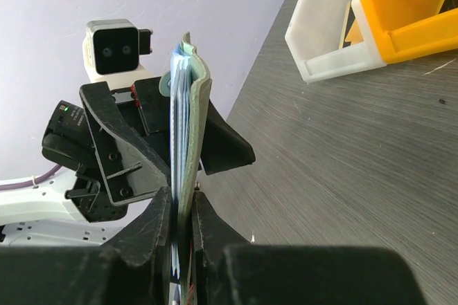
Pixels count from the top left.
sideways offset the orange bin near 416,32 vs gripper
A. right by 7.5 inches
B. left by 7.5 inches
A. right by 7.5 inches
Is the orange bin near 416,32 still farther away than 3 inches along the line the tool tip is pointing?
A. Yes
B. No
A. Yes
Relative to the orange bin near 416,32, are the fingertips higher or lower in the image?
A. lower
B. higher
A. lower
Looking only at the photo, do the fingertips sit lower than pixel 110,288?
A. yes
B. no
B. no
